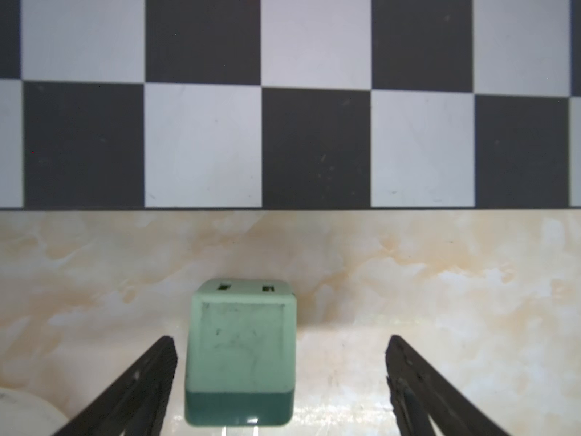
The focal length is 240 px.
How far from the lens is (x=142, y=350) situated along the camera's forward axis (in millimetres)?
109

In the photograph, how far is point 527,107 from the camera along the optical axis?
0.084 metres

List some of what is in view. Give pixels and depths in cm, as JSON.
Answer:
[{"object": "beige marble-pattern table", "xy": [464, 282], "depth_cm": 12.3}]

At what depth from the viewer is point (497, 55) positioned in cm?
8.3

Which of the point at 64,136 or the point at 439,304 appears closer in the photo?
the point at 64,136

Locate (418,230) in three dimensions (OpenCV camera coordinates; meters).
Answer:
(0.062, 0.005, 0.120)

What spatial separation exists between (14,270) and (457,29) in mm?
194

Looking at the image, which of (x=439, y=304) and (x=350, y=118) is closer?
(x=350, y=118)

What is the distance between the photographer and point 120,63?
0.234ft

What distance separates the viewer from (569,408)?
129mm

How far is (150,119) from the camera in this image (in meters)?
0.072

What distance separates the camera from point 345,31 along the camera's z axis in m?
0.078

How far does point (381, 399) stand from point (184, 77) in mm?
151

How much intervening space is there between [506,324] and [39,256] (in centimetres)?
22.1

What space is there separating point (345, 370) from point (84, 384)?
4.64 inches

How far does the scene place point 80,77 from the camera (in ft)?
0.231

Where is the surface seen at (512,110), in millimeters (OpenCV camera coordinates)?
(74, -34, 84)
